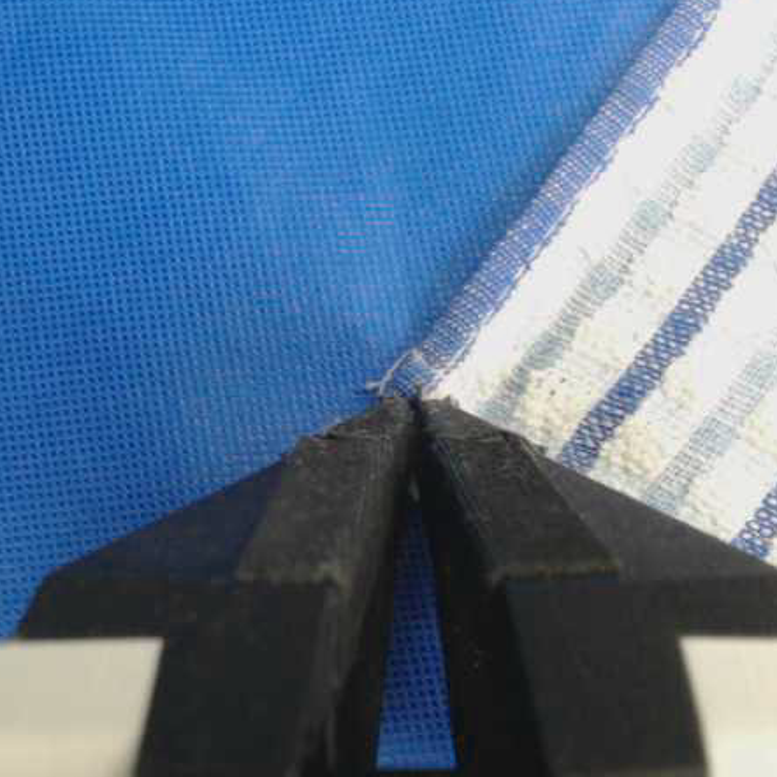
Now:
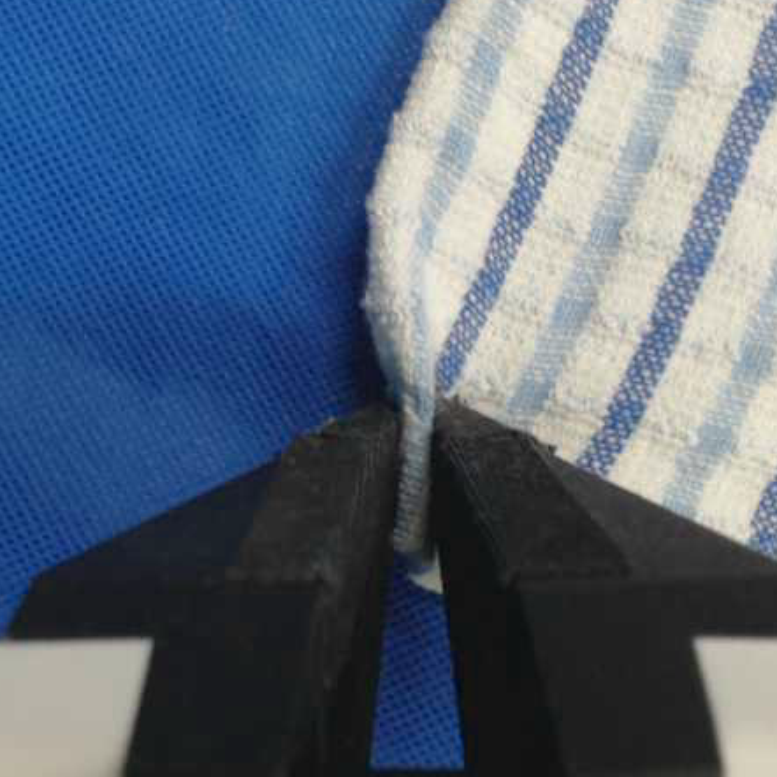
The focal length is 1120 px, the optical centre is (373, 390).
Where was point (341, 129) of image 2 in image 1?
out of view
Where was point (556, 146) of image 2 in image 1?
out of view
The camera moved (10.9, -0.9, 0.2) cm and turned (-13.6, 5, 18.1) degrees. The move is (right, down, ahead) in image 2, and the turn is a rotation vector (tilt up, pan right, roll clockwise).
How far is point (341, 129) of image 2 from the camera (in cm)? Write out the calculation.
Match in image 1: out of view, so can't triangulate
Estimated depth ≈ 16.6 cm
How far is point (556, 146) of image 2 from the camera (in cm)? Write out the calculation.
Match in image 1: out of view, so can't triangulate
Estimated depth ≈ 17.6 cm
